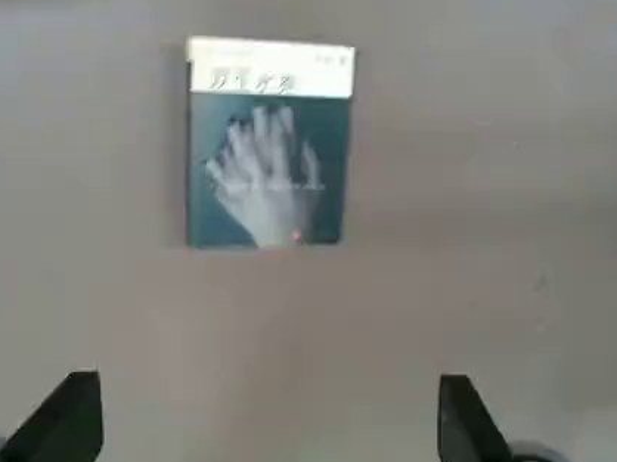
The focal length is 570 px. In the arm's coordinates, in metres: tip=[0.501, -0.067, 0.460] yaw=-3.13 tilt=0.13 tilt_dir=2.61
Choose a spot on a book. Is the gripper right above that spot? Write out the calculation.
Book: pixel (269, 145)
Where the gripper would land: (253, 163)
Offset right in the image ≈ 0.017 m
Offset up in the image ≈ 0.018 m
Image right, in the arm's axes = (cos(yaw), sin(yaw)) = (cos(-3.13), sin(-3.13)) = (-1.000, -0.012)
Image up, in the arm's axes = (-sin(yaw), cos(yaw)) = (0.012, -1.000)
Move = offset right × image right + offset up × image up = 0.017 × (-1.000, -0.012) + 0.018 × (0.012, -1.000) = (-0.017, -0.018) m
New position = tip + move = (0.501, -0.067) + (-0.017, -0.018) = (0.484, -0.085) m
Distance to move = √((-0.017)² + (-0.018)²) = 0.025 m
Lined up (within 0.02 m)? 0.025 ≥ 0.02, so no
